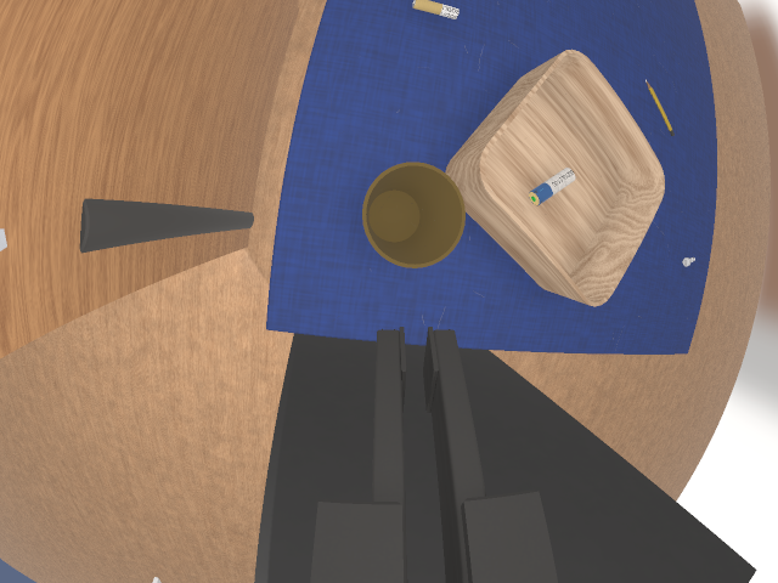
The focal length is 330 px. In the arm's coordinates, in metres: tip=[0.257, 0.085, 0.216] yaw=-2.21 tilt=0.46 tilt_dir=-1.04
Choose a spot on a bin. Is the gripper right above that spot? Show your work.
Bin: at (542, 148)
Where the gripper would land: (354, 266)
Offset right in the picture: about 0.215 m
Offset up in the picture: about 0.138 m
Picture right, in the arm's axes = (cos(yaw), sin(yaw)) = (cos(-2.21), sin(-2.21)) = (-0.597, -0.803)
Picture up, in the arm's axes = (-sin(yaw), cos(yaw)) = (0.803, -0.597)
Move = offset right * picture right + offset up * picture up = 0.215 * (-0.597, -0.803) + 0.138 * (0.803, -0.597) = (-0.018, -0.255) m
Target = tip + move = (0.257, 0.085) + (-0.018, -0.255) = (0.239, -0.170) m
Distance to move = sqrt((-0.018)^2 + (-0.255)^2) = 0.256 m
Lined up (within 0.02 m)? 0.256 >= 0.02, so no
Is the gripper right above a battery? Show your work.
Battery: at (551, 186)
Where the gripper would land: (354, 266)
Offset right in the picture: about 0.212 m
Offset up in the picture: about 0.092 m
Picture right, in the arm's axes = (cos(yaw), sin(yaw)) = (cos(-2.21), sin(-2.21)) = (-0.597, -0.803)
Picture up, in the arm's axes = (-sin(yaw), cos(yaw)) = (0.803, -0.597)
Move = offset right * picture right + offset up * picture up = 0.212 * (-0.597, -0.803) + 0.092 * (0.803, -0.597) = (-0.053, -0.225) m
Target = tip + move = (0.257, 0.085) + (-0.053, -0.225) = (0.204, -0.140) m
Distance to move = sqrt((-0.053)^2 + (-0.225)^2) = 0.231 m
Lined up (within 0.02 m)? 0.231 >= 0.02, so no
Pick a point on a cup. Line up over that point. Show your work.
Cup: at (413, 215)
Where the gripper would land: (354, 266)
Offset right in the picture: about 0.058 m
Offset up in the picture: about 0.051 m
Picture right, in the arm's axes = (cos(yaw), sin(yaw)) = (cos(-2.21), sin(-2.21)) = (-0.597, -0.803)
Picture up, in the arm's axes = (-sin(yaw), cos(yaw)) = (0.803, -0.597)
Move = offset right * picture right + offset up * picture up = 0.058 * (-0.597, -0.803) + 0.051 * (0.803, -0.597) = (0.006, -0.077) m
Target = tip + move = (0.257, 0.085) + (0.006, -0.077) = (0.263, 0.008) m
Distance to move = sqrt(0.006^2 + (-0.077)^2) = 0.077 m
Lined up to begin with (within 0.02 m)? 0.077 >= 0.02, so no
